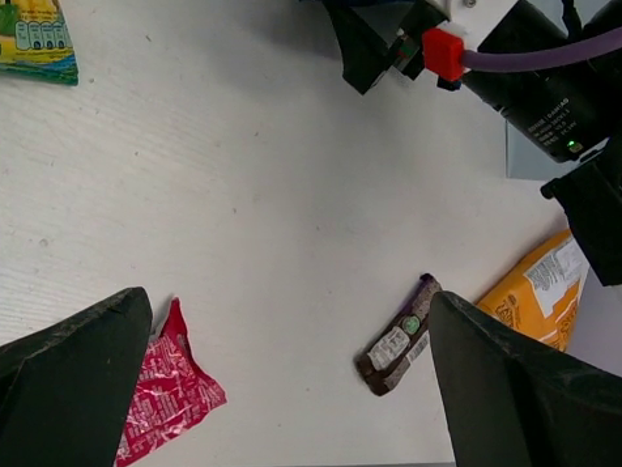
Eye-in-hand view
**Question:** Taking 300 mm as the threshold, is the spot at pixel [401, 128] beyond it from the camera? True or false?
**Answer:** true

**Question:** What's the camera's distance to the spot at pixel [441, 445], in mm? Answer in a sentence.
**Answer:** Its depth is about 601 mm.

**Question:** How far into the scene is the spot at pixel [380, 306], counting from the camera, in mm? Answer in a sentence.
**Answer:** The camera is 484 mm from the spot at pixel [380, 306].

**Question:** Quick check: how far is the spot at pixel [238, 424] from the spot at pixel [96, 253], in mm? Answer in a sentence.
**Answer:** My estimate is 179 mm.

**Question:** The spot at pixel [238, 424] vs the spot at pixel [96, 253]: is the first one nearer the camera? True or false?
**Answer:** false

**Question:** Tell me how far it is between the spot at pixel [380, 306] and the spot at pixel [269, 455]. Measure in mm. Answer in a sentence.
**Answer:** It's about 165 mm.

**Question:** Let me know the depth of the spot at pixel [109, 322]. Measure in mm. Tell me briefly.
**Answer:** Approximately 118 mm.

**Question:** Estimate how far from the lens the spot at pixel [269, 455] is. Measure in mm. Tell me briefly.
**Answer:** About 422 mm.

